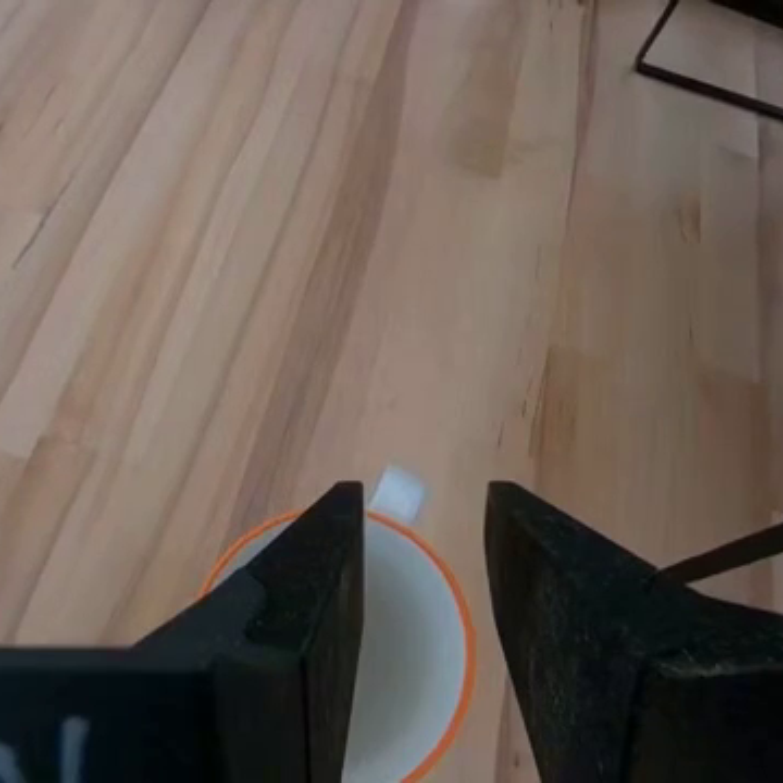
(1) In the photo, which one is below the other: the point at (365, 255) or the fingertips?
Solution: The fingertips appear below the point at (365, 255) in the photo.
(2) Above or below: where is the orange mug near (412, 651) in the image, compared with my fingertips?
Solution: The orange mug near (412, 651) appears below the fingertips in the image.
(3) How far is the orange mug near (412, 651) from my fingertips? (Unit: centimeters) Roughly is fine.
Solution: My estimate: 12 cm.
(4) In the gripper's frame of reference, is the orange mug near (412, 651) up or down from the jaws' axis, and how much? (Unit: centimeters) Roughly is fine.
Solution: It's 9 cm down.
